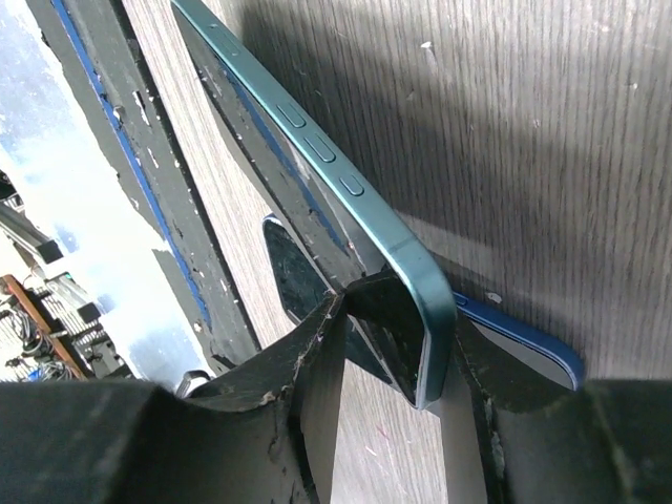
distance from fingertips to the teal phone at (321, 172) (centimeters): 5
